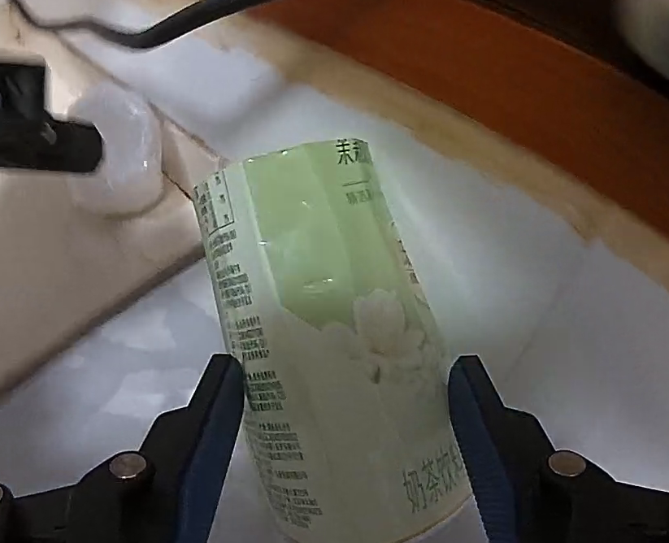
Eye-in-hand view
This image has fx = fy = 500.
Question: How far does the camera sit from the point at [21, 176]? A rough figure will do.
Answer: ~25 cm

Question: Given 7.9 cm, is the point at [156, 350] nearer the camera than that? Yes or no?
Answer: no

Question: which one is more distant the point at [36, 371] or the point at [526, 324]
Answer: the point at [36, 371]

